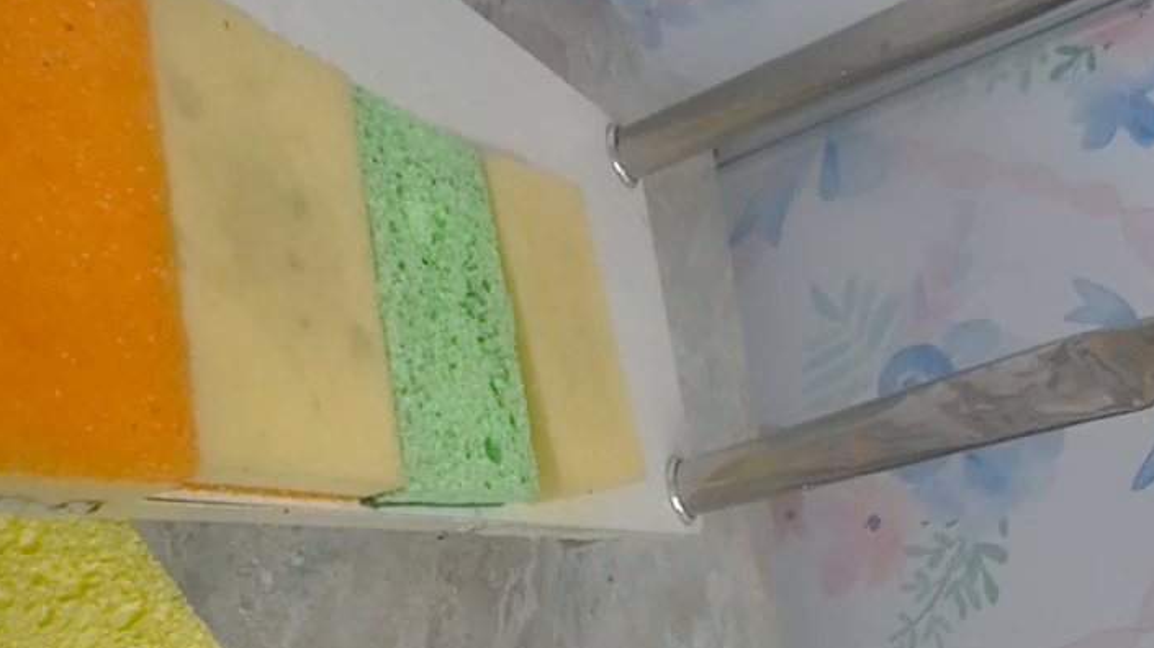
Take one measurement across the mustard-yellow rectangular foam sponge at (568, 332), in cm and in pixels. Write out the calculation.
True span ≈ 11.6 cm
Edge pixels: (540, 170), (595, 490)
Apparent span = √((595 - 540)² + (490 - 170)²) = 325 px
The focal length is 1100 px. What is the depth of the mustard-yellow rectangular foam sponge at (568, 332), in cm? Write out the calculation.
Distance = focal length × true span / apparent span = 1100 × 11.6 / 325 = 39.3 cm
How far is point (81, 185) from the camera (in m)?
0.23
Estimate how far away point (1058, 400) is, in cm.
44.3
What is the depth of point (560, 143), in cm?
47.9
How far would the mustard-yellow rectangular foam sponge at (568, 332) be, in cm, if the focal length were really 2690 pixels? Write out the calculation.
Distance = focal length × true span / apparent span = 2690 × 11.6 / 325 = 96.0 cm
